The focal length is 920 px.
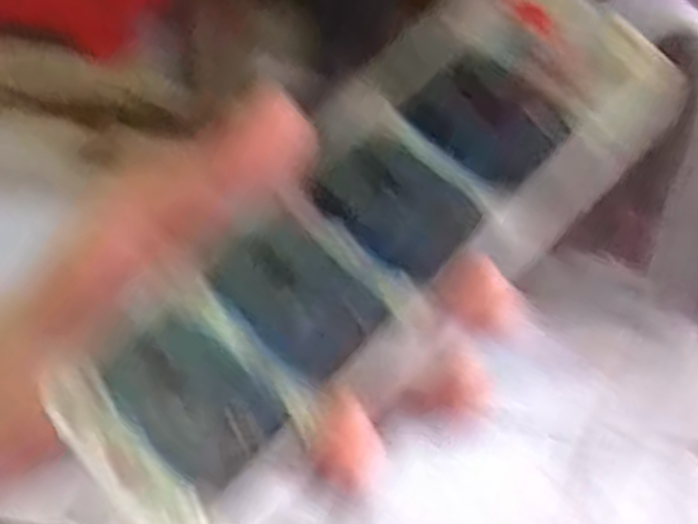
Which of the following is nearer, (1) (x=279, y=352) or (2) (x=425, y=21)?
(1) (x=279, y=352)

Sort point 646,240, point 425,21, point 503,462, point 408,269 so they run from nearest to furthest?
point 408,269
point 425,21
point 646,240
point 503,462

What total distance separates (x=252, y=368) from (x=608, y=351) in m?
1.281

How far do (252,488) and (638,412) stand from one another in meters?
0.551

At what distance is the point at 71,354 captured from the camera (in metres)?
0.274

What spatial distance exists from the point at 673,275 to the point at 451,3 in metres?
1.273

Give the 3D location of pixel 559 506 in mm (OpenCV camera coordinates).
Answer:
(282, 327, 1226)

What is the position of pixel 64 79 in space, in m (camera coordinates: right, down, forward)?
(-0.556, -0.356, 1.834)

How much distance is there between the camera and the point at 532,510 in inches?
48.69

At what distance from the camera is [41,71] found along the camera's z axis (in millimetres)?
1820

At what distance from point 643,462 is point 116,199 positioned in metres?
1.107

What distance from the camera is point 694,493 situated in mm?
1210

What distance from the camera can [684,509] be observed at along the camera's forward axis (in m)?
1.198

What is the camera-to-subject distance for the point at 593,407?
1.289m

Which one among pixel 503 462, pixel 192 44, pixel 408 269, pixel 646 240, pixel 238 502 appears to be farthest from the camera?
pixel 192 44

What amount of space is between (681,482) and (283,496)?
535mm

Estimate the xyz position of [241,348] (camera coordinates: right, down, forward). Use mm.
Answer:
(-31, 25, 267)

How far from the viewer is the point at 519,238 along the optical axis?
271mm

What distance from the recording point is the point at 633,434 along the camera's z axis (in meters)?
1.265

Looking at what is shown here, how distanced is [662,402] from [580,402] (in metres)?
0.120

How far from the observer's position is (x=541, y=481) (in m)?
1.241

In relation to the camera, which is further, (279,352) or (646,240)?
(646,240)
